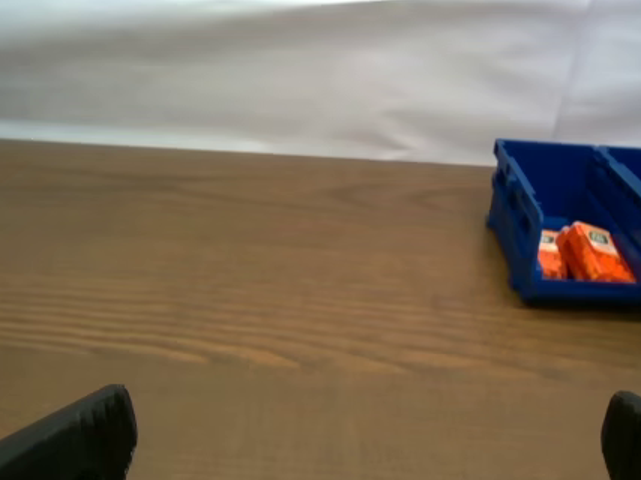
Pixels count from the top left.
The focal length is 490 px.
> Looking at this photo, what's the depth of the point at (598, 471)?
Approximately 10.0 inches
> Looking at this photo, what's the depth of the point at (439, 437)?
Approximately 10.8 inches
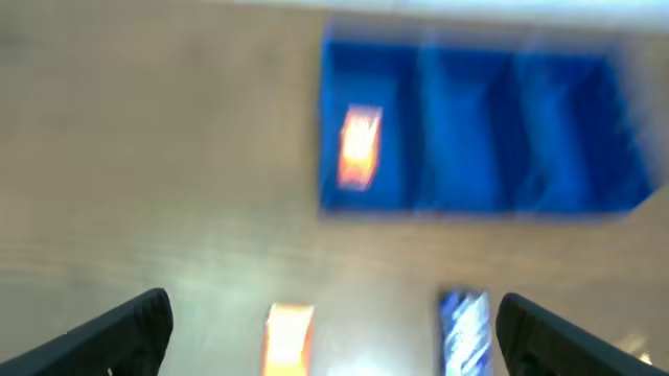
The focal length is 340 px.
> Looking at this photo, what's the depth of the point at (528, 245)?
Approximately 14.2 inches
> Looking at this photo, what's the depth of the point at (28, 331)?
Approximately 11.4 inches
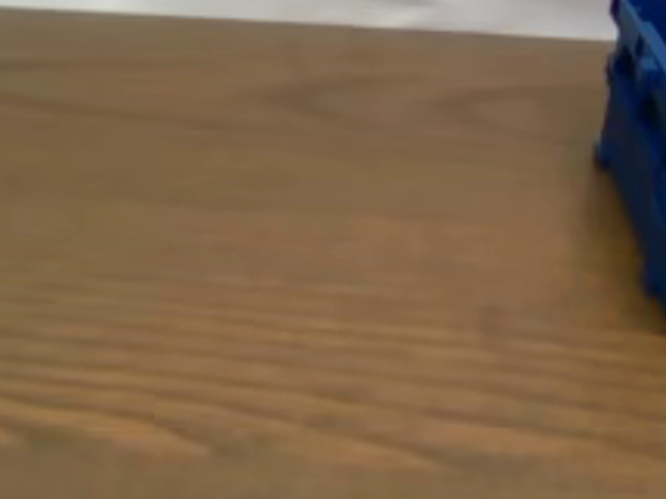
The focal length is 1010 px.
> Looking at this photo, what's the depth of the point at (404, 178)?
Approximately 18.3 inches
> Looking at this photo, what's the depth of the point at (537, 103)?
Approximately 21.0 inches
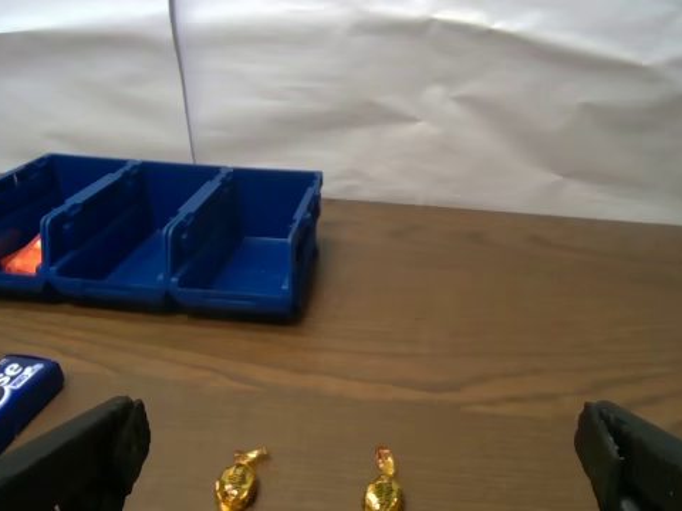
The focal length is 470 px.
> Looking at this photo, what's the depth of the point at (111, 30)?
Approximately 21.4 inches
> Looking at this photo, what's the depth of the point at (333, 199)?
Approximately 24.0 inches
